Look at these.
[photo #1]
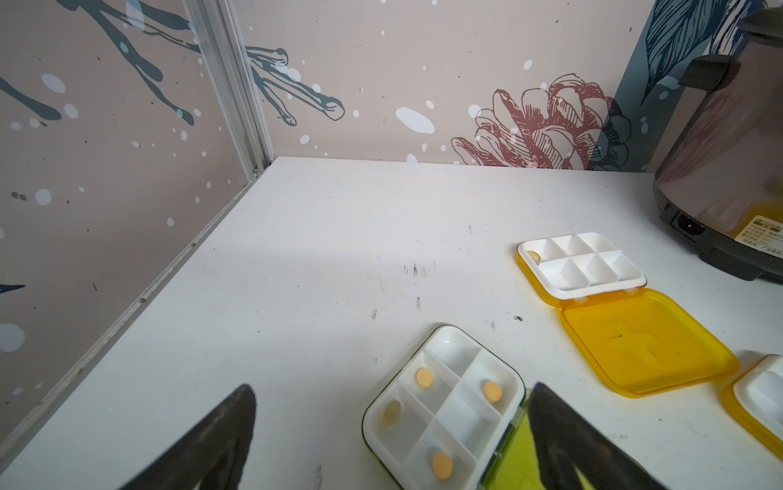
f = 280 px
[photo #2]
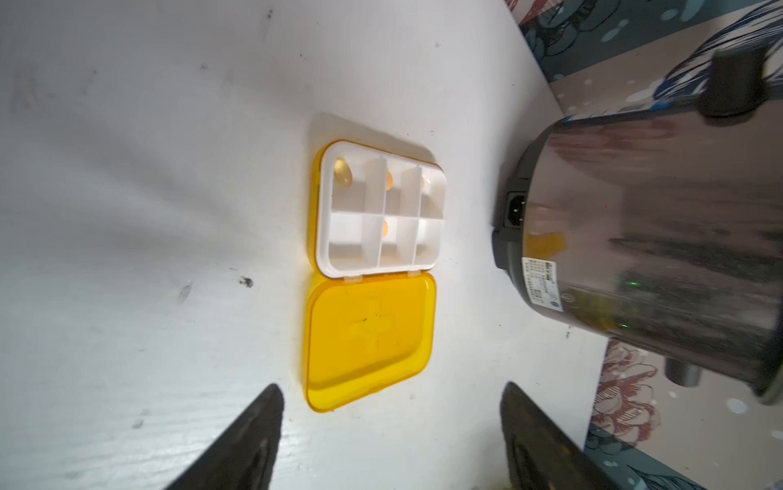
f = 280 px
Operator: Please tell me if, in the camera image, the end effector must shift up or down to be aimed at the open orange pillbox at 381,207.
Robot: Up.
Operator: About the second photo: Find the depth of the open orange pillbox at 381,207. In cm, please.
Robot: 15.3cm.
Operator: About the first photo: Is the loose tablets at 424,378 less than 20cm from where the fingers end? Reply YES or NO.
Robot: YES.
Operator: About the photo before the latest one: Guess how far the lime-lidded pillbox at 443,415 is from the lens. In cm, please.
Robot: 17.0cm.
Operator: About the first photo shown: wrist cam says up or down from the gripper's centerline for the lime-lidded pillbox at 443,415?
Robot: Down.
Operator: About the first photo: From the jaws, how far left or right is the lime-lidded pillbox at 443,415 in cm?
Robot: Right by 3.3cm.
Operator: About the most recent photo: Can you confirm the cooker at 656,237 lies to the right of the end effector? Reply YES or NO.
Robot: YES.
